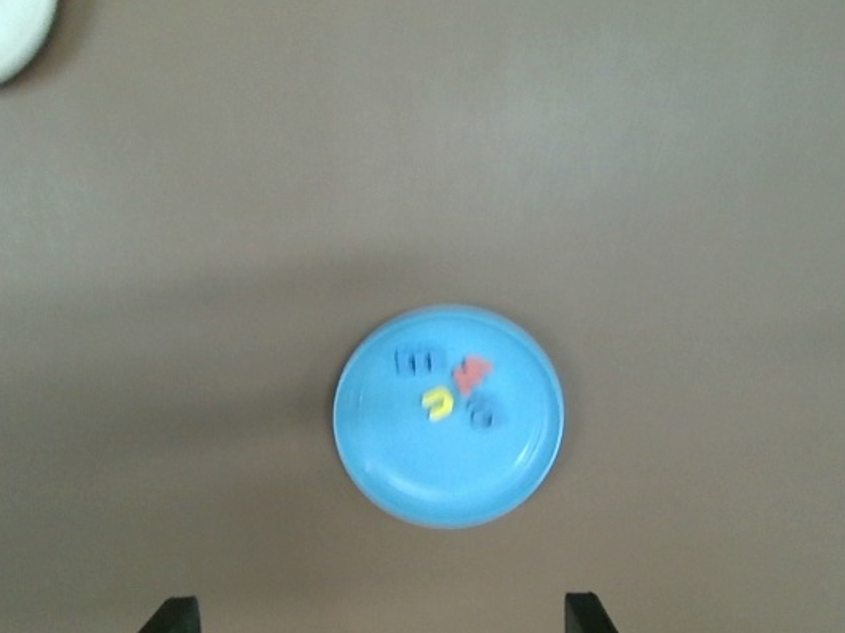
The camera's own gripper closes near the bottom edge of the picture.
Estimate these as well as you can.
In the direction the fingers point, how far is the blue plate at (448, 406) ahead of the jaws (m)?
0.380 m
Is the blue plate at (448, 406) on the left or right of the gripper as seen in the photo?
right
